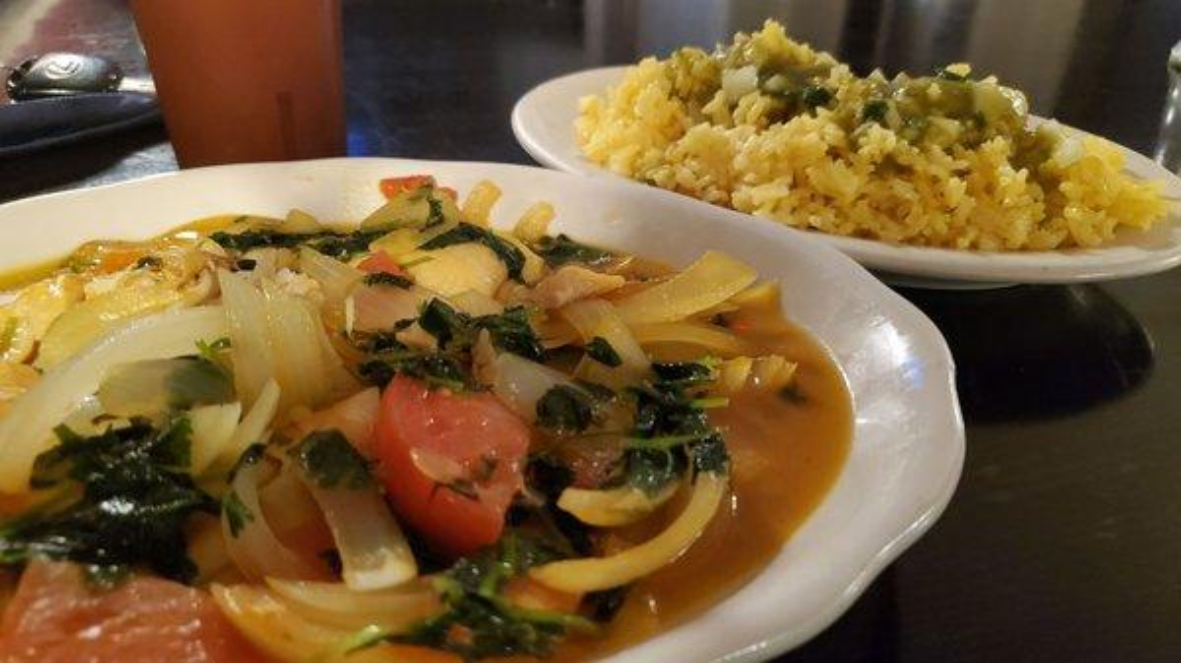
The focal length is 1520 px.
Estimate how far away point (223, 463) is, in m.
0.33
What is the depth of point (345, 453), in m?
0.33
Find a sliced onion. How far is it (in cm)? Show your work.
Position in the image: (642, 551)
Edges: (559, 591), (725, 494)
Apparent size = √((725 - 559)² + (591 - 494)²) = 192 px
Real size ≈ 4.0 cm
Distance = focal length × real size / apparent size = 1520 × 4.0 / 192 = 31.7 cm
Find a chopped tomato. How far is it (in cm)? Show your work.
Position in the image: (449, 463)
Edges: (410, 378), (487, 543)
Apparent size = √((487 - 410)² + (543 - 378)²) = 182 px
Real size ≈ 3.9 cm
Distance = focal length × real size / apparent size = 1520 × 3.9 / 182 = 32.6 cm
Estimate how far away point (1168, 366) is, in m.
0.46
